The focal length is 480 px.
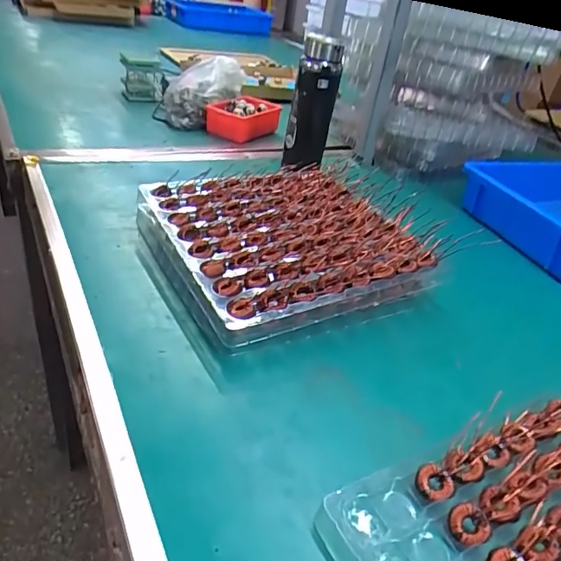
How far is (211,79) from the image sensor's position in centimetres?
107.5

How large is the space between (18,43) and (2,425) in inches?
38.92

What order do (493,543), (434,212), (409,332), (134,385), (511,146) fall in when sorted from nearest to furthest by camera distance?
(493,543), (134,385), (409,332), (434,212), (511,146)

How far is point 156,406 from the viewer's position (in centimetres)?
39.9

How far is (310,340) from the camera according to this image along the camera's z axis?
49.6 cm

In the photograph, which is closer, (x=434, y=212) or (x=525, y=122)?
(x=434, y=212)

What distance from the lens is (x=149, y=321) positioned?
480 millimetres

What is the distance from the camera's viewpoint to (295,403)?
425 mm

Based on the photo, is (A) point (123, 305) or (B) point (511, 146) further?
(B) point (511, 146)

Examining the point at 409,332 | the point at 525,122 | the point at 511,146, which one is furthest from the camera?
the point at 525,122

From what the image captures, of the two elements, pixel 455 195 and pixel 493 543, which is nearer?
pixel 493 543

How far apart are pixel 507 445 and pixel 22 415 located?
1.159 m

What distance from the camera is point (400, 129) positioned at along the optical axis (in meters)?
0.940

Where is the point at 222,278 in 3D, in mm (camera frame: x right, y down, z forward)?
(-58, -2, 488)

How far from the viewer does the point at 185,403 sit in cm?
40.6

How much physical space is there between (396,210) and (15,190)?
0.590m

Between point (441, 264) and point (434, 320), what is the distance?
6.7 cm

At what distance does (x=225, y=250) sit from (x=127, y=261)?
122 mm

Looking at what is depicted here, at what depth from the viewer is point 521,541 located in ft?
1.081

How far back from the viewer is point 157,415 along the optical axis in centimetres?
39.2

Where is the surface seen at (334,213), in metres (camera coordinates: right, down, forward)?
(0.070, -0.087, 0.624)

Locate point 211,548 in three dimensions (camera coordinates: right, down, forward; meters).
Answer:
(-0.044, 0.170, 0.307)

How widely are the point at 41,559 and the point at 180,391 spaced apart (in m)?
0.793
